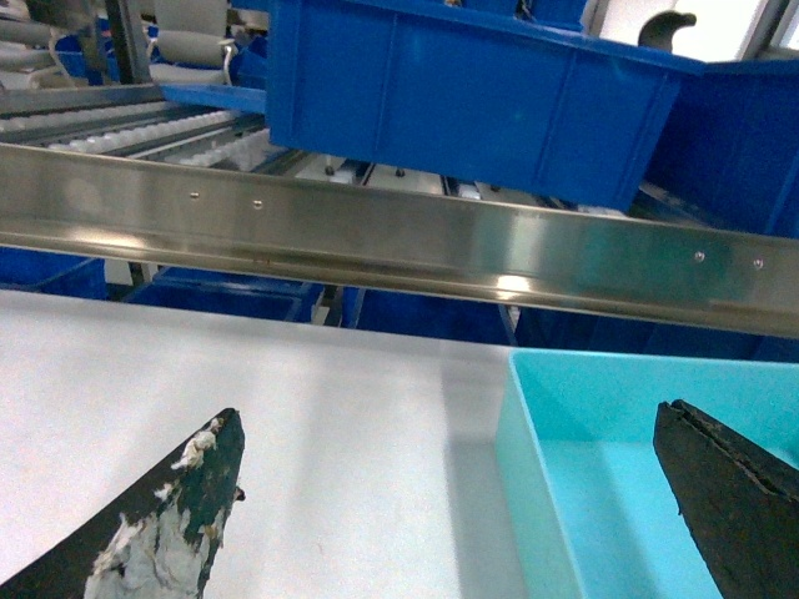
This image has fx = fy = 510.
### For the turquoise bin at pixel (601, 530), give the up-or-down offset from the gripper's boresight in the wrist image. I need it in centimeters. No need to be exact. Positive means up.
-27

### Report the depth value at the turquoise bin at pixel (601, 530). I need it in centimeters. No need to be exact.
38

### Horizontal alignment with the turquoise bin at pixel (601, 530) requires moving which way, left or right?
right

